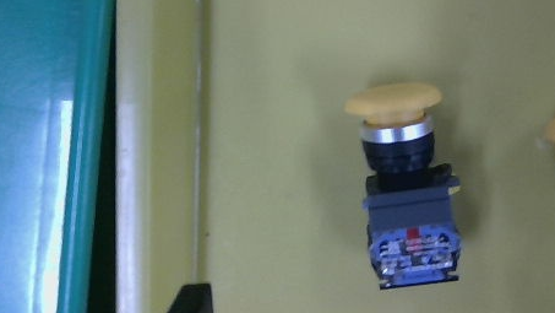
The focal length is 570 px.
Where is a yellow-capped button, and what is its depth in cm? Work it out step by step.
Location: (396, 104)
Edge pixels: (344, 108), (438, 101)
Span in the image = sqrt((438 - 344)^2 + (108 - 101)^2) = 94 px
Real span: about 3.7 cm
Distance = focal length * real span / span in the image = 570 * 3.7 / 94 = 22.4 cm
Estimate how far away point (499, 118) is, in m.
0.247
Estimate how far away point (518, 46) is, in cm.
24.3
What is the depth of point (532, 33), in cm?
24.3
